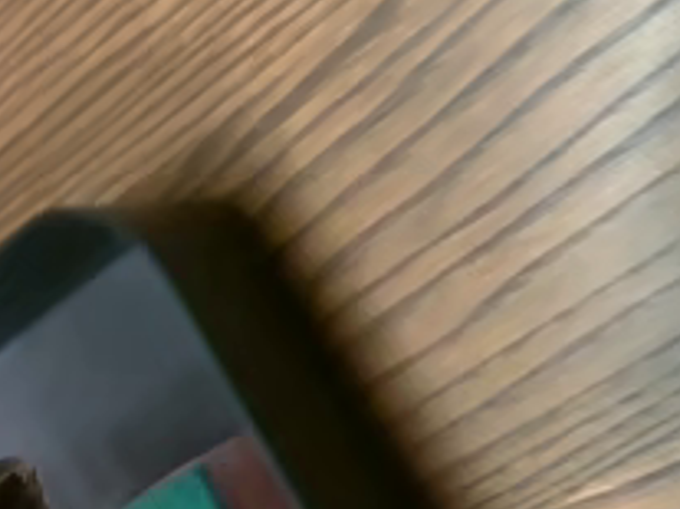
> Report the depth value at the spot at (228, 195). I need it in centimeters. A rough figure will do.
Approximately 27 centimeters
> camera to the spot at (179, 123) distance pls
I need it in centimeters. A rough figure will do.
Approximately 28 centimeters
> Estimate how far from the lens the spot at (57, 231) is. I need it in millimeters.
Approximately 257 millimeters
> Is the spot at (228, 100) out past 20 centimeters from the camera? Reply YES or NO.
YES
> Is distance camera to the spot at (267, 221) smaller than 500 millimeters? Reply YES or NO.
YES
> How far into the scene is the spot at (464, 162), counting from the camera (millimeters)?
Approximately 237 millimeters
